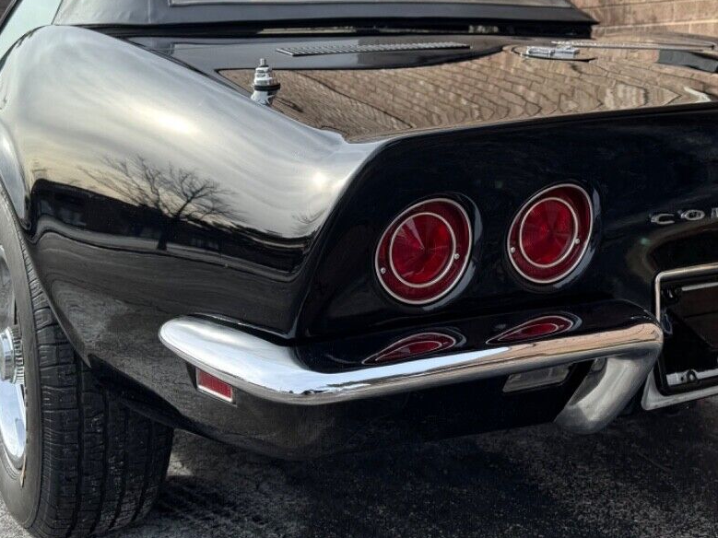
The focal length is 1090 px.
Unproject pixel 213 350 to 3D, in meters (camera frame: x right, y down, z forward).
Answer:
(-0.24, 0.13, 1.79)

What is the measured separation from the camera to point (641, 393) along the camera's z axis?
2036mm

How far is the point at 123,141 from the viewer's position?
205 centimetres

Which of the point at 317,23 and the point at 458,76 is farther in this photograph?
the point at 317,23

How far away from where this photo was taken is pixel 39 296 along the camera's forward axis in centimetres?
227

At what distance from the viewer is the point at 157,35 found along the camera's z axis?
99.6 inches

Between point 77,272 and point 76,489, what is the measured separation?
49 centimetres

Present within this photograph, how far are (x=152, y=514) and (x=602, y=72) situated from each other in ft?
4.77

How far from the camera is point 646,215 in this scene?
1919 mm

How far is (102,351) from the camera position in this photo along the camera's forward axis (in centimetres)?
210

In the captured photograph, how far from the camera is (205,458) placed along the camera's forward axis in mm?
2976

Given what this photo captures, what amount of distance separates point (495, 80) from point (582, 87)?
0.17m

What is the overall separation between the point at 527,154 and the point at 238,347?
0.57 meters

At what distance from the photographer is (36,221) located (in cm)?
223

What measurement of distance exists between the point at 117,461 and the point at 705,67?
5.09ft

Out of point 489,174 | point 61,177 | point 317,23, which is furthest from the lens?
point 317,23

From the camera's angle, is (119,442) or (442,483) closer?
(119,442)

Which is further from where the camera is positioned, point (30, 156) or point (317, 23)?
point (317, 23)

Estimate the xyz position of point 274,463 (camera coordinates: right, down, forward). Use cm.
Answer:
(-22, 51, 291)

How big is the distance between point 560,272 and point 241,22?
1180 millimetres

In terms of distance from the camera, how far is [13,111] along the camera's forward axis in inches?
97.0

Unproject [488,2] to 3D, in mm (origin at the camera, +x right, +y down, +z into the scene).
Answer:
(378, -776, 3102)

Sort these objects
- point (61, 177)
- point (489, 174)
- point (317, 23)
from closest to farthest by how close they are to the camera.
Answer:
point (489, 174), point (61, 177), point (317, 23)
